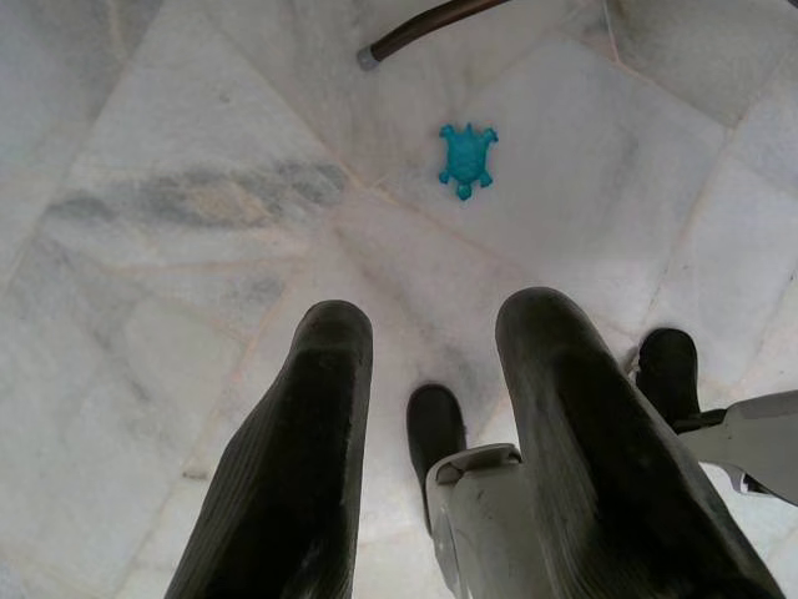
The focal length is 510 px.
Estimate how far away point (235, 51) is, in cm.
63.5
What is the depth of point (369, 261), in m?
0.63
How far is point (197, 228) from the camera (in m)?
0.64
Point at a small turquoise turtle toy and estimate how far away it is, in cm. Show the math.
Pixel: (466, 156)
Edges: (468, 124), (468, 197)
Span in the image = 197 - 124 = 73 px
Physical span ~ 8.9 cm
Depth = focal length * physical span / span in the image = 510 * 8.9 / 73 = 62.2 cm
